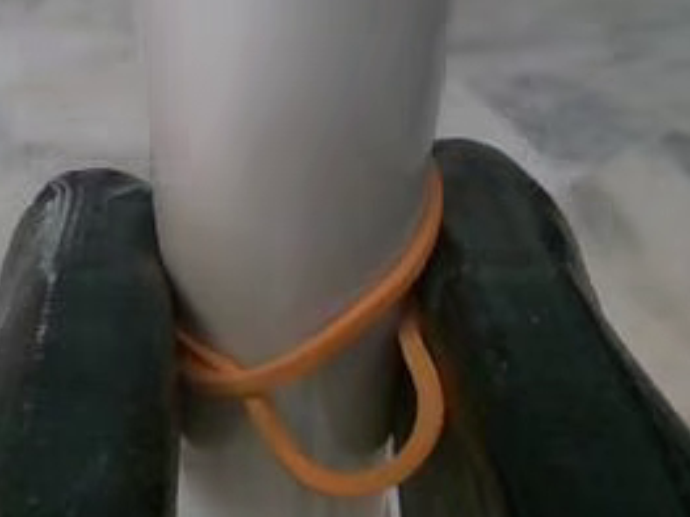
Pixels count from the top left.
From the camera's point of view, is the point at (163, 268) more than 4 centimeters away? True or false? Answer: True
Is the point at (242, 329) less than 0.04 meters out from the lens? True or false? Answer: False
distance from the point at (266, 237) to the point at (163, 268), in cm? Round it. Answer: Looks like 1 centimeter.
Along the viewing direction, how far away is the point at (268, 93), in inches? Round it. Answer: I'd estimate 3 inches.
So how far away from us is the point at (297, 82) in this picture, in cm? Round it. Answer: 7 centimeters.
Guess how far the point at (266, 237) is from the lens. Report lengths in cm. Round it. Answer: 7 centimeters, roughly.
